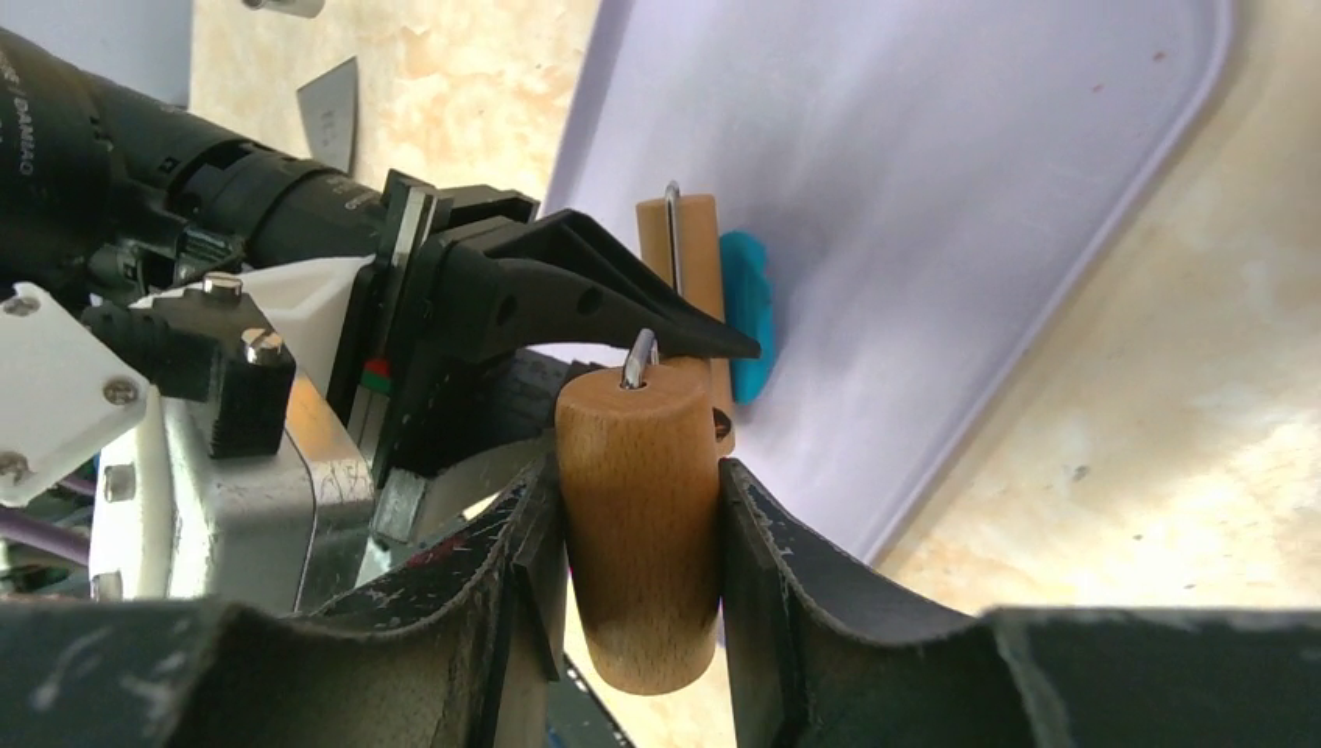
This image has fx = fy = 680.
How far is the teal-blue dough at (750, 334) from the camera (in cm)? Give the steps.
True span: about 6.9 cm
Endpoints: (741, 232), (756, 396)
Apparent span = sqrt((756 - 741)^2 + (396 - 232)^2) = 165 px
Depth = focal length * true span / apparent span = 680 * 6.9 / 165 = 28.4 cm
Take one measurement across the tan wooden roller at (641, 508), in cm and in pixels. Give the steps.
True span: about 5.9 cm
Endpoints: (631, 390), (658, 694)
Apparent span = sqrt((658 - 631)^2 + (694 - 390)^2) = 305 px
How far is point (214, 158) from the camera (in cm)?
16.9
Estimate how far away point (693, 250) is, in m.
0.229
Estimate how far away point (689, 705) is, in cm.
36.7
